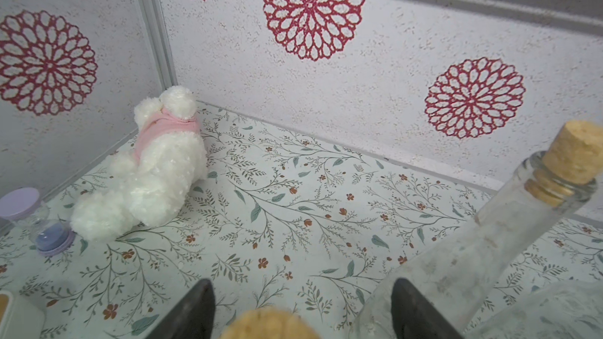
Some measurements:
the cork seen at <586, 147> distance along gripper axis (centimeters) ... 4
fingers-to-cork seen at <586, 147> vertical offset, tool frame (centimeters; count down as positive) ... -4
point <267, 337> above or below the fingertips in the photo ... below
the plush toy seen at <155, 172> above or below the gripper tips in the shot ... above
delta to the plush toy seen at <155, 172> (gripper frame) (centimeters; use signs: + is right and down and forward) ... (-21, 10, 24)
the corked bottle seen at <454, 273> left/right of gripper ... right
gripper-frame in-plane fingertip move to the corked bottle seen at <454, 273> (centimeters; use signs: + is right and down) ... (11, 7)
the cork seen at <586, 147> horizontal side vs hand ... right
